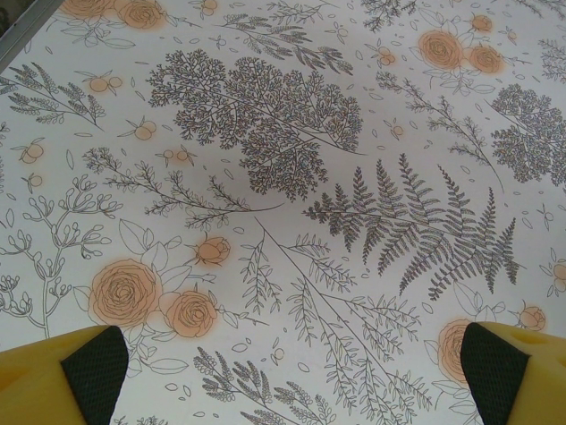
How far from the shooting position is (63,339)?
3.27 inches

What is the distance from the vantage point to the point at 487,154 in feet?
0.881

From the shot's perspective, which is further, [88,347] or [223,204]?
[223,204]

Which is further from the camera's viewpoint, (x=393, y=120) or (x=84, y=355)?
(x=393, y=120)

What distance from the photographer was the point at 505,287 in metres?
0.239

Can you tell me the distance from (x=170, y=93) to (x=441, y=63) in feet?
0.722

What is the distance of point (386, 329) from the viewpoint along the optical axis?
22.0 centimetres

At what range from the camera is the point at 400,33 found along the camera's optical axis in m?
0.291

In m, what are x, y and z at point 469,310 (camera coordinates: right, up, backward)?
(0.126, -0.066, -0.231)

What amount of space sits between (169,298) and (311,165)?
0.416ft

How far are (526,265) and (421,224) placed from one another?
0.083 meters

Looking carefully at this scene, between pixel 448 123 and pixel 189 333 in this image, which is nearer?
pixel 189 333

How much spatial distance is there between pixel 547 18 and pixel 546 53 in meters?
0.041

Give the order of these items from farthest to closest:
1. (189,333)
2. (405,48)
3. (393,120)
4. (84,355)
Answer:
(405,48) → (393,120) → (189,333) → (84,355)

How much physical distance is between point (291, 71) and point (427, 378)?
23.3 cm

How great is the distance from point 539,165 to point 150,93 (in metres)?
0.302

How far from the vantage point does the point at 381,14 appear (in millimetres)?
294

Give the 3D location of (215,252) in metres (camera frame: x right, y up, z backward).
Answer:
(-0.042, -0.025, -0.219)

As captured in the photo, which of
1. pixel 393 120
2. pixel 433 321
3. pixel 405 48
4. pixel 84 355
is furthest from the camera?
pixel 405 48

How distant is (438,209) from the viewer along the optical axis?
24.9 centimetres

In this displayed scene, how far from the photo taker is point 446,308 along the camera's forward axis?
22.9 cm

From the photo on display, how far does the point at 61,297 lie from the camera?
20.0 cm

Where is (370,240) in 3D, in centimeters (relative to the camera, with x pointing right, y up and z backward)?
(5.9, -1.9, -23.5)
